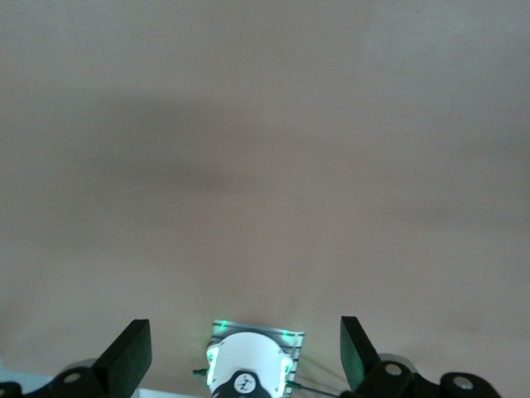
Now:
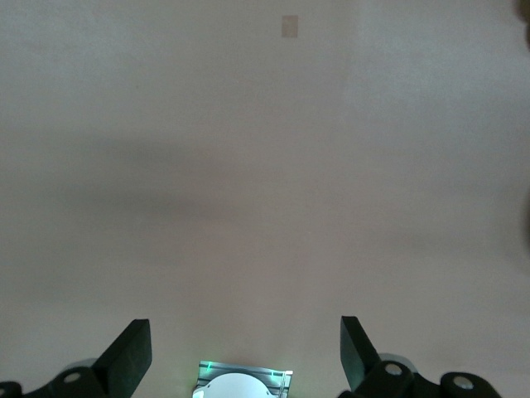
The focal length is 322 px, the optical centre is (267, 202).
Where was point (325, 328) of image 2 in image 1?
[338, 292]
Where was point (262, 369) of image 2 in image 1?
[275, 329]
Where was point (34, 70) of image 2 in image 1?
[28, 18]
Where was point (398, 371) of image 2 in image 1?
on the gripper
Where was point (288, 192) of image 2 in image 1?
[302, 152]
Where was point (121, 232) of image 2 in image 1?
[130, 193]
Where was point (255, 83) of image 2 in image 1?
[266, 29]
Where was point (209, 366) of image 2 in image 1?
[222, 324]
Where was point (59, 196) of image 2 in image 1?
[67, 157]
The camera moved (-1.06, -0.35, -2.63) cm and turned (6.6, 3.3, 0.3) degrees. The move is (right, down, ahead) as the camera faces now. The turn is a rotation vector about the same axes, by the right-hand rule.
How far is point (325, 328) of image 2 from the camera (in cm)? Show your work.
Match in image 1: (338, 292)
Lens distortion: small
Corrected for the turn = (338, 292) rotated by (-6.6, -3.3, -0.3) degrees = (322, 332)
Parallax in y = 332 - 328 = 4 px, too small to triangulate
Depth ≈ 63.6 cm
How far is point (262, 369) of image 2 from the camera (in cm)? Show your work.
Match in image 1: (275, 329)
Lens distortion: small
Corrected for the turn = (275, 329) rotated by (-6.6, -3.3, -0.3) degrees = (257, 374)
Parallax in x = 257 - 262 = -5 px, too small to triangulate
Depth ≈ 67.2 cm
